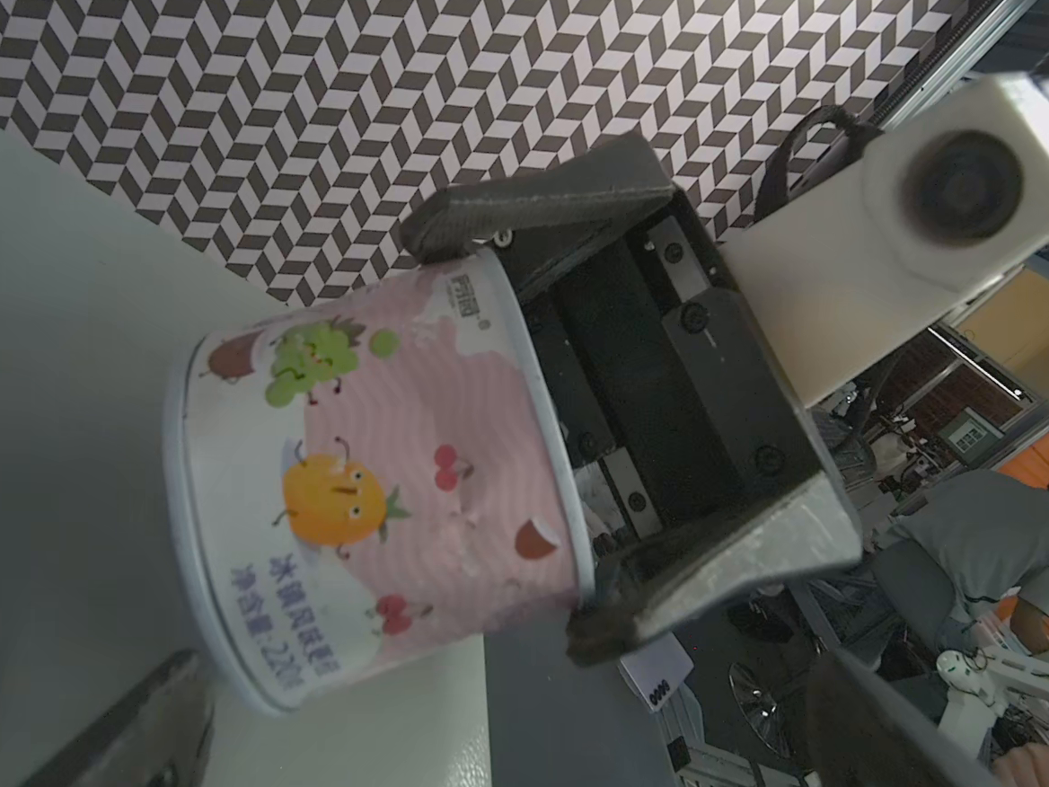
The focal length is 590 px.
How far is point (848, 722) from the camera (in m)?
0.08
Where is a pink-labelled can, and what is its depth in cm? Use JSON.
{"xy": [375, 511], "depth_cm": 9.4}
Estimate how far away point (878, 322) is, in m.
0.15
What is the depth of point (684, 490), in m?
0.16
